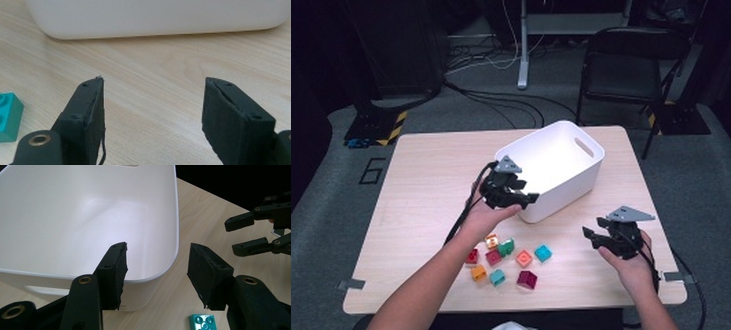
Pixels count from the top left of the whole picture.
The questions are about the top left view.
Query: Depth to point (240,72), please. (Unit: centimetres) Roughly is fine. Answer in JSON.
Result: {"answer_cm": 21}
Query: How far off is point (149,29) from whoever took this picture? (Unit: centimetres) Roughly is fine. Answer in JSON.
Result: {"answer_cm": 21}
Query: Tell me how far into the scene point (228,143) sits, measured from the camera. (Unit: centimetres) Roughly is fine. Answer in JSON.
Result: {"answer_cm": 8}
Query: how far is it point (149,29) to point (228,143)
(Unit: centimetres) Roughly is fine. Answer in JSON.
Result: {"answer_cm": 15}
Query: Report the point-to-point distance between point (110,86) and point (240,72). (Unit: centimetres) Roughly is fine. Answer in JSON.
Result: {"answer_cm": 11}
Query: What distance separates point (110,86) from the camera? (Unit: centimetres) Roughly is fine. Answer in JSON.
Result: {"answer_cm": 20}
Query: Work out how far point (193,101) is from the camera's viewpoint. (Unit: centimetres) Roughly is fine. Answer in JSON.
Result: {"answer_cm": 19}
Query: Distance of point (270,6) from the lens? (Unit: centimetres) Roughly is fine. Answer in JSON.
Result: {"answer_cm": 20}
